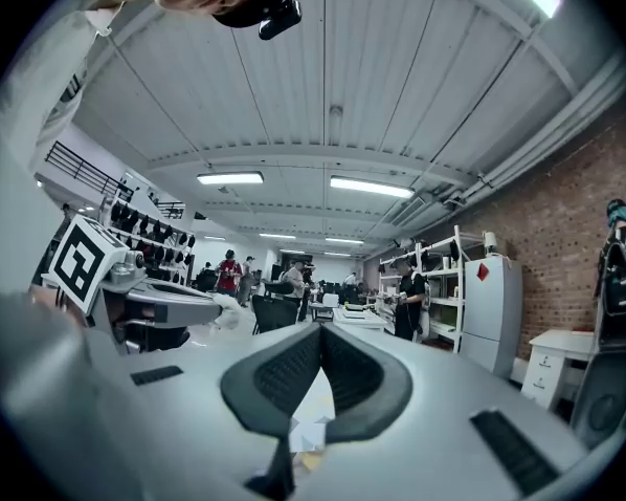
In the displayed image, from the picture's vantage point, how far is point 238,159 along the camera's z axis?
1.96 meters

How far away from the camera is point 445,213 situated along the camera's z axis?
230.9 cm

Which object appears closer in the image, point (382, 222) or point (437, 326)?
point (437, 326)

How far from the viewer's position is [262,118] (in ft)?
4.85

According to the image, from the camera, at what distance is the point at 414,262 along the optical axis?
2.58m

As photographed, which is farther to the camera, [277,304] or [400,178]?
[400,178]

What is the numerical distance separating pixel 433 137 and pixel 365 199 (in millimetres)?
1769

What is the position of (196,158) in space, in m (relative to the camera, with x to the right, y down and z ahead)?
(-1.832, -1.406, 1.950)

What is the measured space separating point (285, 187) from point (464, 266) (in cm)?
319.7

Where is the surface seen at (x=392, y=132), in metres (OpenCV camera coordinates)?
(0.894, -1.359, 1.433)

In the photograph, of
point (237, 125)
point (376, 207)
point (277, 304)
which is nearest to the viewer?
point (277, 304)

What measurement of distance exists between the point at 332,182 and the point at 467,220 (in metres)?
2.31

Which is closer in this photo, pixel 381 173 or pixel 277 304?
pixel 277 304

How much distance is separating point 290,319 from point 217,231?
4753mm

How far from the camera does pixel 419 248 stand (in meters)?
2.46

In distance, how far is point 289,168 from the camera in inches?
93.54

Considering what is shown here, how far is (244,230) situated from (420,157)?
15.021 feet

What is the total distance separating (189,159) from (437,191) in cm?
413.8

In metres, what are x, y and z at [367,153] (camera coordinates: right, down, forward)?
(0.688, -1.233, 1.747)

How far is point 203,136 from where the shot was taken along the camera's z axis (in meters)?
1.69

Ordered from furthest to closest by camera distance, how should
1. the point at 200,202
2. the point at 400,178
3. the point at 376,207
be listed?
1. the point at 200,202
2. the point at 376,207
3. the point at 400,178

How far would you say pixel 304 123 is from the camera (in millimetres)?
1516

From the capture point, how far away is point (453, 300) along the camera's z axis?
154.7cm
